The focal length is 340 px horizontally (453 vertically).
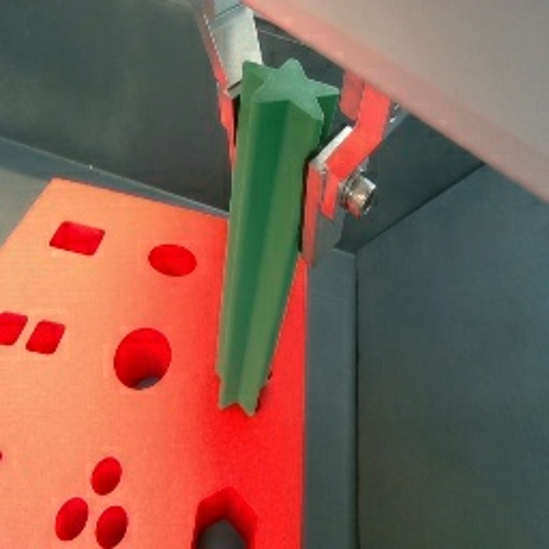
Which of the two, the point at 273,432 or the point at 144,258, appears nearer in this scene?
the point at 273,432

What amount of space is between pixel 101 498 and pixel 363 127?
18.2cm

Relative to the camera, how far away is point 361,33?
0.224 feet

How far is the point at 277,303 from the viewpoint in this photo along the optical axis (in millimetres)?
157

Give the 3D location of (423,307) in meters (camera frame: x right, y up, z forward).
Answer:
(0.132, -0.021, 0.283)

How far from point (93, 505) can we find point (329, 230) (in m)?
0.158

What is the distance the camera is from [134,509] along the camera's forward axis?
0.173 meters

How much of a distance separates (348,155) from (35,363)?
0.207 metres

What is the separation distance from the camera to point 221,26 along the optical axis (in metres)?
0.119

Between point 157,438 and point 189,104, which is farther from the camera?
point 189,104

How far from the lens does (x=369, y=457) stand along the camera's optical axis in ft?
0.819

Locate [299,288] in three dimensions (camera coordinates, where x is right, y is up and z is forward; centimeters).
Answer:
(2.5, -0.9, 27.5)

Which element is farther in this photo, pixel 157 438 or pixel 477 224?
pixel 477 224

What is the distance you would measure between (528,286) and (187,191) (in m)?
0.321

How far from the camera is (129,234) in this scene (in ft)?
0.893

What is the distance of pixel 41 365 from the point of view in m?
0.204

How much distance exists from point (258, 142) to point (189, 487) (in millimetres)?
145

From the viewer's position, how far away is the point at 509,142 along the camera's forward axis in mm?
62

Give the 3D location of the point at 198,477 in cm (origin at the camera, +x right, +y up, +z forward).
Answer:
(-3.9, -8.5, 18.7)

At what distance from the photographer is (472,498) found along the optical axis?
0.637ft

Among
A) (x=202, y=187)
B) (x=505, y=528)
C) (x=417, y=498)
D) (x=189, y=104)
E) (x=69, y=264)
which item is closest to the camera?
(x=505, y=528)

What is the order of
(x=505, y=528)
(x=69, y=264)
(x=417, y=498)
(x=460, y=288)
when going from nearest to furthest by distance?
(x=505, y=528) → (x=417, y=498) → (x=69, y=264) → (x=460, y=288)

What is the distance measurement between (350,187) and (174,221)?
0.210 m
